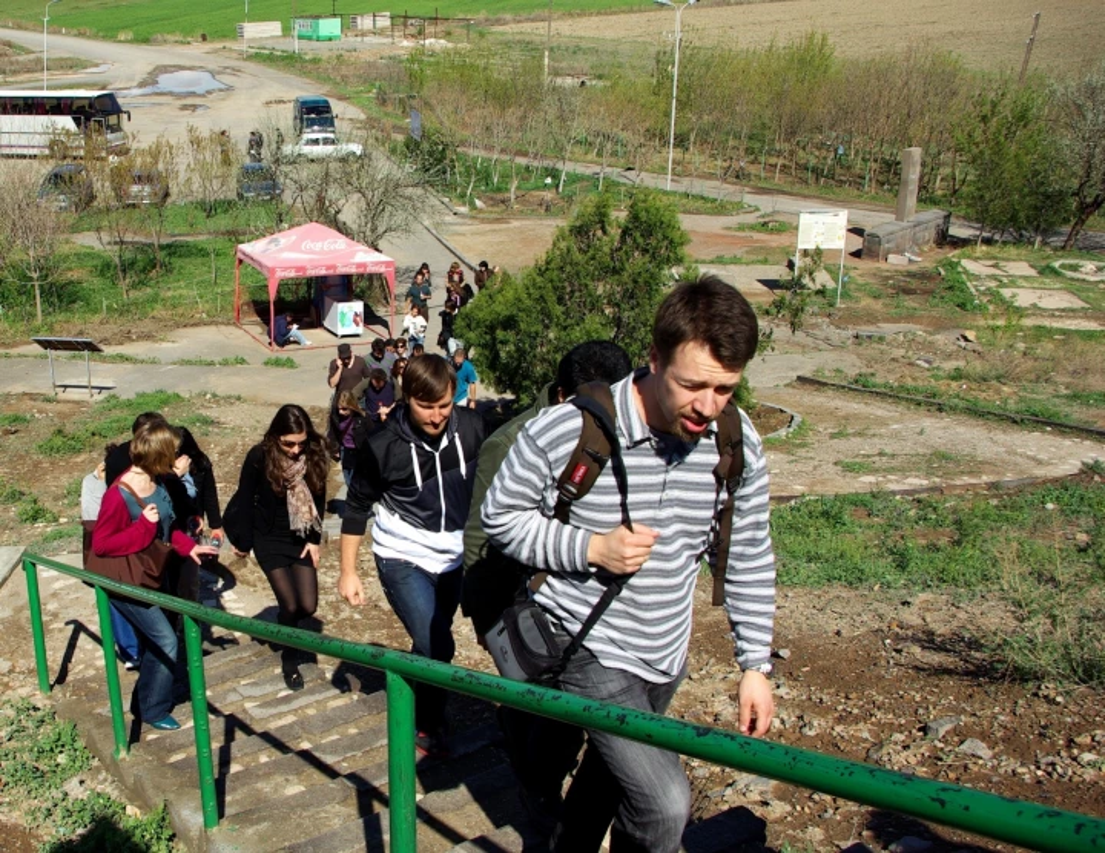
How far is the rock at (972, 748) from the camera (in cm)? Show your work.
Edges: (958, 746), (992, 756)
True span ≈ 15.8 cm
Span in pixels = sqrt((992 - 958)^2 + (756 - 746)^2) = 35 px
Focal length ≈ 1120 px
Distance from the camera = focal length * true span / span in pixels = 1120 * 15.8 / 35 = 505.6 cm
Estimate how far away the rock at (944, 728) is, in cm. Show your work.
Edges: (926, 737), (955, 715)
True span ≈ 17.6 cm
Span in pixels = sqrt((955 - 926)^2 + (737 - 715)^2) = 36 px
Distance from the camera = focal length * true span / span in pixels = 1120 * 17.6 / 36 = 547.6 cm
